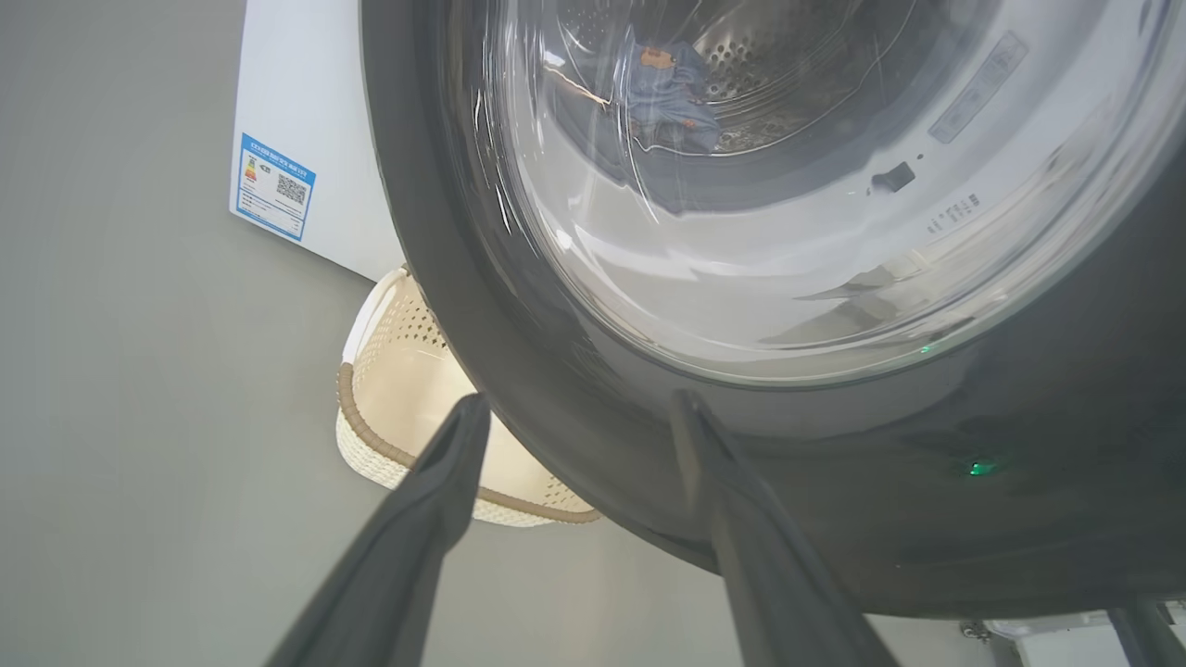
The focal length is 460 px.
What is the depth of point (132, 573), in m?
0.30
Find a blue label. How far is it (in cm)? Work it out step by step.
Position in the image: (273, 186)
Edge pixels: (237, 181), (311, 195)
Apparent size = sqrt((311 - 237)^2 + (195 - 181)^2) = 75 px
Real size ≈ 7.6 cm
Depth = focal length * real size / apparent size = 460 * 7.6 / 75 = 46.6 cm
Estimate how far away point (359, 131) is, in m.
0.38
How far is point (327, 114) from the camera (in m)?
0.37
